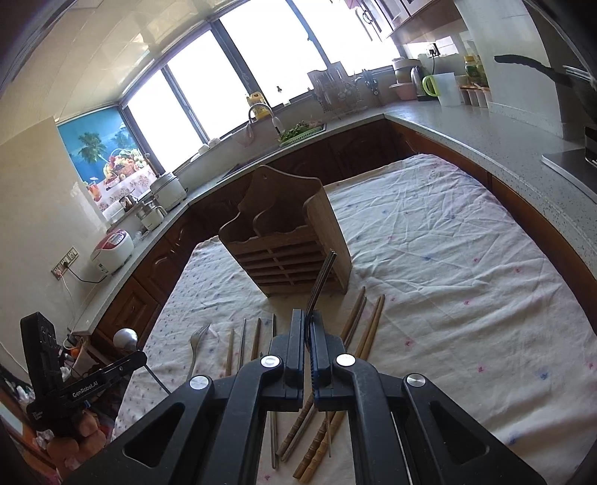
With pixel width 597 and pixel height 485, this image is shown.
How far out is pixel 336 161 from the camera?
124.3 centimetres

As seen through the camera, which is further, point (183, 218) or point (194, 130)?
point (194, 130)

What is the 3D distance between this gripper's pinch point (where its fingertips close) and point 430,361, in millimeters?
154

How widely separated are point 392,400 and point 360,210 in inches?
16.84

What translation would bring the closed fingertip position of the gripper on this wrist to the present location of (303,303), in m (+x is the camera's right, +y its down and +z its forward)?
(-0.001, 0.033, 0.205)

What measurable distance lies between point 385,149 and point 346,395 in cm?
134.2

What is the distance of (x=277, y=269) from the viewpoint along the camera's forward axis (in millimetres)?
323

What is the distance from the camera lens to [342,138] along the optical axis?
1146 mm

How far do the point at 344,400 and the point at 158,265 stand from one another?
1392 millimetres

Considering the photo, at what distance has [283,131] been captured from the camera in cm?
151.3

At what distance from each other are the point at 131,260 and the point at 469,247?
59.27 inches

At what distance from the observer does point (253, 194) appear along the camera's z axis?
32.5cm

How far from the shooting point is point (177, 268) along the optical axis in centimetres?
129.5

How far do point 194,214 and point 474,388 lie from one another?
5.783 ft

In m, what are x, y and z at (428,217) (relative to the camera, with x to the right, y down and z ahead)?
(0.211, -0.065, 0.344)

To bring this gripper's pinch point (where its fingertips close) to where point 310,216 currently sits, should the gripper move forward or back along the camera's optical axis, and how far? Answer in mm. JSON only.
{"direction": "forward", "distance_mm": 118}

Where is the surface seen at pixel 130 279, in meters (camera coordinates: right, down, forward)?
(-0.908, 0.122, 0.954)

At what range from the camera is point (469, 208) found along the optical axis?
1.002 ft

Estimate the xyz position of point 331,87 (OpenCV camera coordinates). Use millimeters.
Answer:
(188, -1140, 1243)

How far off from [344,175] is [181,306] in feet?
3.715

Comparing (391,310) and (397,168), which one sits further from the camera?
(397,168)

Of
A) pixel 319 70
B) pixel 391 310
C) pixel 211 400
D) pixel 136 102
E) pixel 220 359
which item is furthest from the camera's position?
pixel 136 102

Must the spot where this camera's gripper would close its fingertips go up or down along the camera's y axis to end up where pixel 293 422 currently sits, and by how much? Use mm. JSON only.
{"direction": "down", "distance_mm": 141}

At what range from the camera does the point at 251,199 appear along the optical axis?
1.081ft

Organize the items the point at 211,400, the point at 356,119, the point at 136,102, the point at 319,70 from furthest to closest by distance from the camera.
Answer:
the point at 136,102 > the point at 319,70 > the point at 356,119 > the point at 211,400

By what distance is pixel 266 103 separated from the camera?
5.127ft

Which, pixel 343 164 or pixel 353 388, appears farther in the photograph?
pixel 343 164
